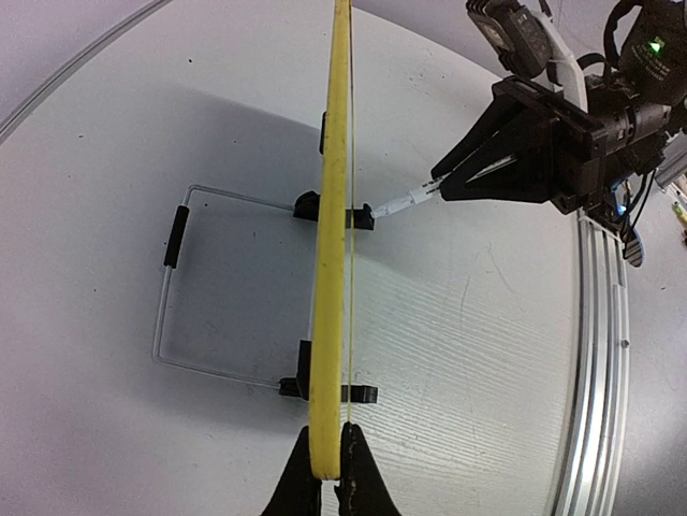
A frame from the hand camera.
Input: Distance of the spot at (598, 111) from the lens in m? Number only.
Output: 0.190
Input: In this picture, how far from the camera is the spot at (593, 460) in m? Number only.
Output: 0.278
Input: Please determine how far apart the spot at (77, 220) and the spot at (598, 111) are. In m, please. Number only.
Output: 0.427
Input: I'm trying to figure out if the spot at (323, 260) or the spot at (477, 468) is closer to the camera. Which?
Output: spot at (323, 260)
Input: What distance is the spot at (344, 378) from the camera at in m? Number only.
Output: 0.276
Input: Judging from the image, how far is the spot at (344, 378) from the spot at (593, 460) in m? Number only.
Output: 0.296
